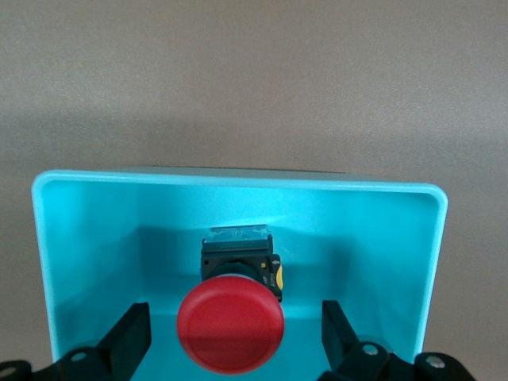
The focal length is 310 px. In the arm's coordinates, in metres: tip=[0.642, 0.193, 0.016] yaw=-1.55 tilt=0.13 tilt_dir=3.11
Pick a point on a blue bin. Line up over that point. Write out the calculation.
Blue bin: pixel (357, 240)
Going straight down, the gripper lands at: (239, 287)
Gap right in the picture ≈ 0.068 m
Gap up in the picture ≈ 0.032 m
Picture right, in the arm's axes = (cos(yaw), sin(yaw)) = (cos(-1.55), sin(-1.55)) = (0.021, -1.000)
Picture up, in the arm's axes = (-sin(yaw), cos(yaw)) = (1.000, 0.021)
Move = gap right × picture right + gap up × picture up = 0.068 × (0.021, -1.000) + 0.032 × (1.000, 0.021) = (0.033, -0.067) m
New position = tip + move = (0.642, 0.193) + (0.033, -0.067) = (0.675, 0.126) m
Distance to move = √(0.033² + (-0.067)²) = 0.075 m
Lined up before moving (within 0.02 m)? 0.075 ≥ 0.02, so no
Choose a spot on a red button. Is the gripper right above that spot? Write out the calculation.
Red button: pixel (230, 321)
Going straight down, the gripper lands at: (239, 287)
Gap right in the picture ≈ 0.003 m
Gap up in the picture ≈ 0.031 m (measured parallel to the ground, though from here the point appears below the landing spot)
Picture right, in the arm's axes = (cos(yaw), sin(yaw)) = (cos(-1.55), sin(-1.55)) = (0.021, -1.000)
Picture up, in the arm's axes = (-sin(yaw), cos(yaw)) = (1.000, 0.021)
Move = gap right × picture right + gap up × picture up = 0.003 × (0.021, -1.000) + 0.031 × (1.000, 0.021) = (0.031, -0.002) m
New position = tip + move = (0.642, 0.193) + (0.031, -0.002) = (0.673, 0.191) m
Distance to move = √(0.031² + (-0.002)²) = 0.031 m
Lined up (within 0.02 m)? 0.031 ≥ 0.02, so no
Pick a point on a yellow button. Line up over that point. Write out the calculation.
Yellow button: pixel (279, 271)
Going straight down, the gripper lands at: (239, 287)
Gap right in the picture ≈ 0.022 m
Gap up in the picture ≈ 0.029 m
Picture right, in the arm's axes = (cos(yaw), sin(yaw)) = (cos(-1.55), sin(-1.55)) = (0.021, -1.000)
Picture up, in the arm's axes = (-sin(yaw), cos(yaw)) = (1.000, 0.021)
Move = gap right × picture right + gap up × picture up = 0.022 × (0.021, -1.000) + 0.029 × (1.000, 0.021) = (0.029, -0.021) m
New position = tip + move = (0.642, 0.193) + (0.029, -0.021) = (0.671, 0.172) m
Distance to move = √(0.029² + (-0.021)²) = 0.036 m
Lined up before moving (within 0.02 m)? 0.036 ≥ 0.02, so no
